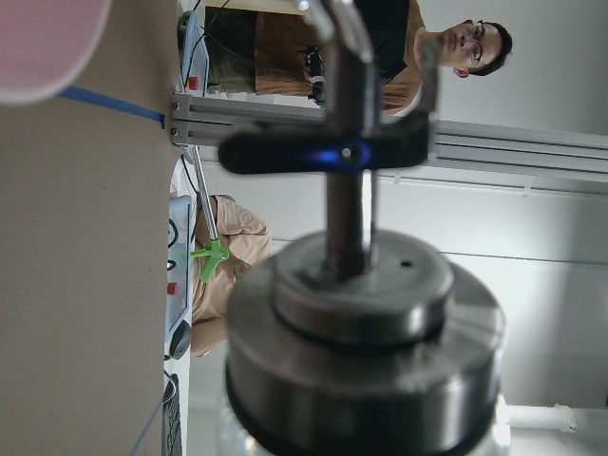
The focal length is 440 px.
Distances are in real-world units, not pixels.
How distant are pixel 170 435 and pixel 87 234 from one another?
2.967ft

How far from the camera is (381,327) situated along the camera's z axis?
117 millimetres

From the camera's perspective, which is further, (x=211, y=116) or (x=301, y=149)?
(x=211, y=116)

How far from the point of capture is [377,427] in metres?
0.110

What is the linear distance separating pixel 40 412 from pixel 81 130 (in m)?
0.207

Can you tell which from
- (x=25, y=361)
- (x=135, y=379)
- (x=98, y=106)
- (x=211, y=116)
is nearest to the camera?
(x=25, y=361)

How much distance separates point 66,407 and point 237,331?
29.8 centimetres

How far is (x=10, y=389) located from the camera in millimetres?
272

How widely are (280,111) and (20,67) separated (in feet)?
1.107

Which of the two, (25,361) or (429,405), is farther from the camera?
(25,361)

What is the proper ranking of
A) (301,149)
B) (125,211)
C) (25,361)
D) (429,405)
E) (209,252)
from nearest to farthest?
(429,405) → (301,149) → (25,361) → (125,211) → (209,252)

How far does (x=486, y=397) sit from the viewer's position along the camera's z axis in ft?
0.406

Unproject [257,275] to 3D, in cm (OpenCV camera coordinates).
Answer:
(-1.7, 1.7, 15.5)

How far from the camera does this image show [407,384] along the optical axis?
0.111 metres

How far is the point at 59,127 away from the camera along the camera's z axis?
0.998 feet

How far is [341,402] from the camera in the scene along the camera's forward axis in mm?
110

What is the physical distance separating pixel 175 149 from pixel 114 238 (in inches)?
7.92

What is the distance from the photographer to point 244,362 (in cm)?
12.5

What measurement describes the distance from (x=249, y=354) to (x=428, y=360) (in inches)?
1.94

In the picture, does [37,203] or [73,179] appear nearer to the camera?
[37,203]

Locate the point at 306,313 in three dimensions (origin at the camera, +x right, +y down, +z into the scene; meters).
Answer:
(0.000, 0.025, 0.123)

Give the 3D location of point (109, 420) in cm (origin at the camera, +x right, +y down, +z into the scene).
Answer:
(-19.8, 19.7, 44.5)

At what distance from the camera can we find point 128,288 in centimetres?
47.1
